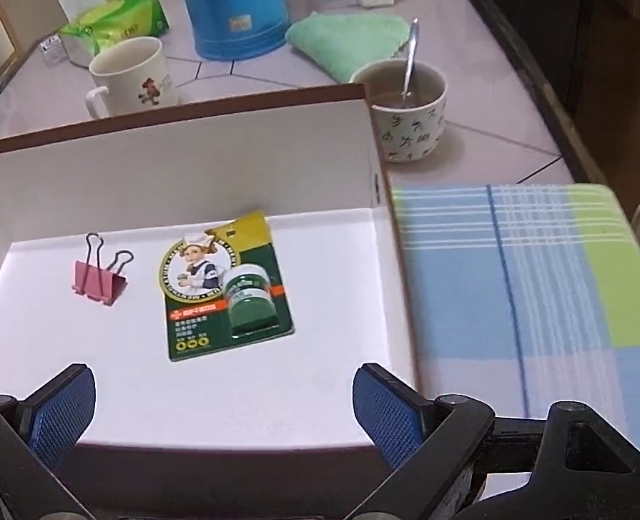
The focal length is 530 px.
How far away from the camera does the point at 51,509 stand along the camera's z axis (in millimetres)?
56

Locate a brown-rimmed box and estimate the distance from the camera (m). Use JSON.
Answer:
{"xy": [173, 160], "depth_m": 0.384}

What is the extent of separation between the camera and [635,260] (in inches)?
14.88

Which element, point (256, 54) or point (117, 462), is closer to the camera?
point (117, 462)

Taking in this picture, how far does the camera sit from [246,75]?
23.88 inches

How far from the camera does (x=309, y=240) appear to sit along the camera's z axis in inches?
16.30

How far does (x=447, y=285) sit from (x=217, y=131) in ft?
0.645

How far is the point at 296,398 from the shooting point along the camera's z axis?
330mm

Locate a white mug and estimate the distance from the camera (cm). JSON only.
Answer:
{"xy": [135, 75], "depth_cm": 48.7}

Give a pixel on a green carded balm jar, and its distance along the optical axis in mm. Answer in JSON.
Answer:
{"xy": [233, 295], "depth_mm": 351}

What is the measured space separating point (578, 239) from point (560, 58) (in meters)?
0.809

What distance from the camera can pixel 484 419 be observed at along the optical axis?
0.293 ft

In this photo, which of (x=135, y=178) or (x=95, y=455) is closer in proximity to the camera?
(x=95, y=455)

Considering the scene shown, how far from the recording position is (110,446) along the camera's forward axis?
192 millimetres

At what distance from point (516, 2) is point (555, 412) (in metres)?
1.049

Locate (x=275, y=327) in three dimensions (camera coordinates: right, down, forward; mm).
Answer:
(-30, 46, 361)

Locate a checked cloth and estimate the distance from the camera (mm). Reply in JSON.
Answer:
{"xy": [528, 279], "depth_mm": 376}

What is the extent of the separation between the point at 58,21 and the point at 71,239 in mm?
1143

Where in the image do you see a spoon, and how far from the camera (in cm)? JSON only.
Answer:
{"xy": [410, 56], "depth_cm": 46.1}

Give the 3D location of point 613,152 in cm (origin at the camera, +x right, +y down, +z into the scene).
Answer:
(101.2, -34.4, 159.6)

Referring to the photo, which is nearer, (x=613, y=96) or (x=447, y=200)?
(x=447, y=200)

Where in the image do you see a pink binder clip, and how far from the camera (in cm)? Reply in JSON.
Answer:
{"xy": [101, 282], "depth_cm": 38.9}

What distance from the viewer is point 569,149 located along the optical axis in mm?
470
